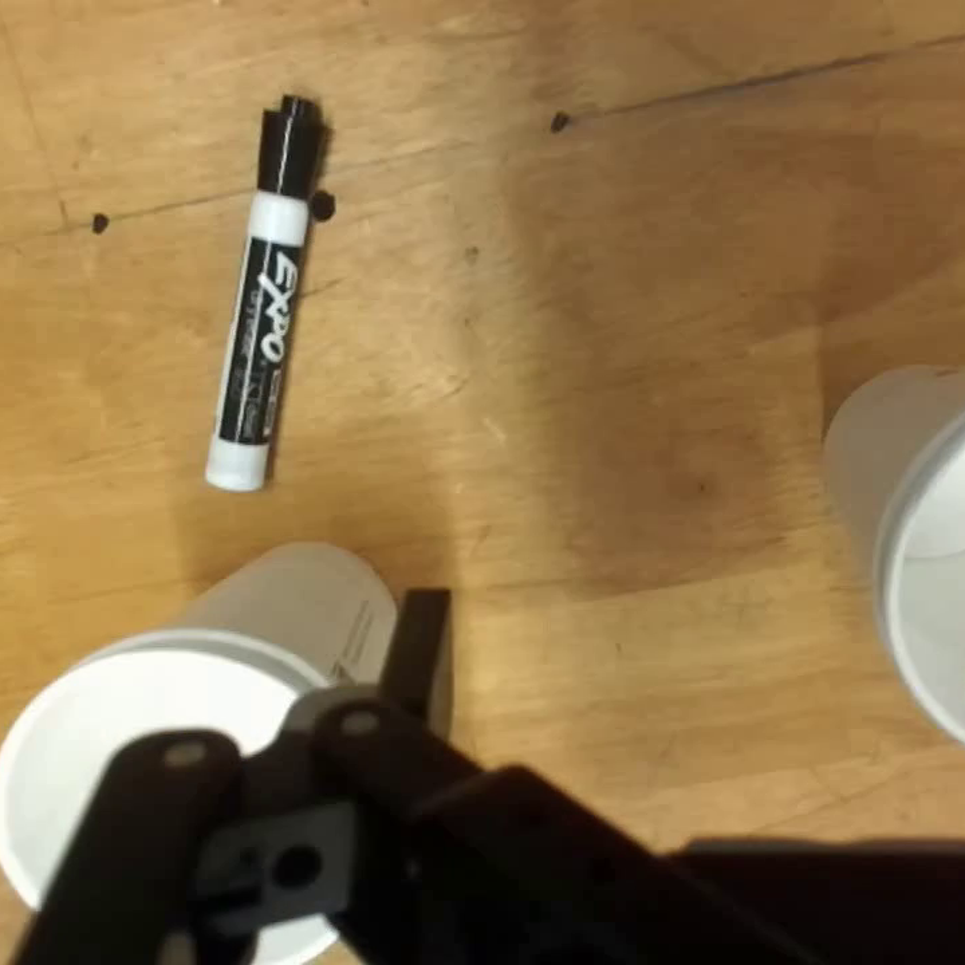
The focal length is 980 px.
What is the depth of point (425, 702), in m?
0.125
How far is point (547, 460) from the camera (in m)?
0.323
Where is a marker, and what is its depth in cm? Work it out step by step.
Position in the image: (294, 136)
Edge pixels: (235, 491), (298, 98)
Size in the image = √((298 - 235)² + (491 - 98)²) = 398 px
True size ≈ 12.0 cm
Depth = focal length × true size / size in the image = 980 × 12.0 / 398 = 29.5 cm
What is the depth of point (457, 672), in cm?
34.5
